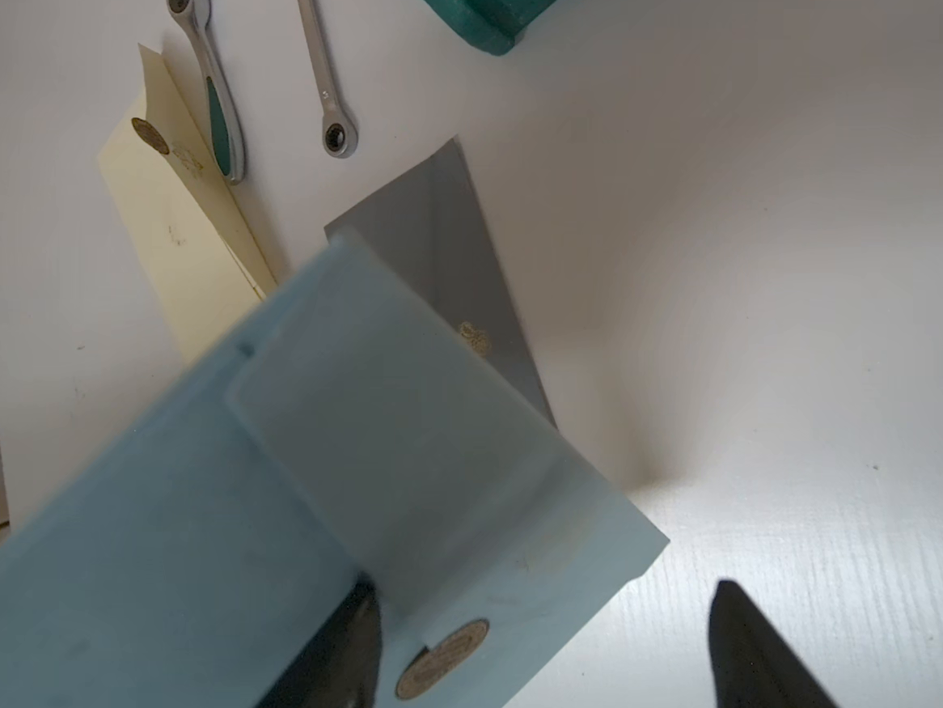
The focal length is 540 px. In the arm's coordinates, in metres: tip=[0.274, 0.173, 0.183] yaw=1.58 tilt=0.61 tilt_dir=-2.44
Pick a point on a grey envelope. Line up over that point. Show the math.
Grey envelope: pixel (446, 235)
Where the gripper would land: (695, 421)
Offset right in the picture ≈ -0.139 m
Offset up in the picture ≈ 0.088 m
Picture right, in the arm's axes = (cos(yaw), sin(yaw)) = (cos(1.58), sin(1.58)) = (-0.009, 1.000)
Picture up, in the arm's axes = (-sin(yaw), cos(yaw)) = (-1.000, -0.009)
Move = offset right × picture right + offset up × picture up = -0.139 × (-0.009, 1.000) + 0.088 × (-1.000, -0.009) = (-0.087, -0.140) m
Goal = tip + move = (0.274, 0.173) + (-0.087, -0.140) = (0.187, 0.033) m
Length of the move = √((-0.087)² + (-0.140)²) = 0.165 m
Lined up to begin with (within 0.02 m)? 0.165 ≥ 0.02, so no
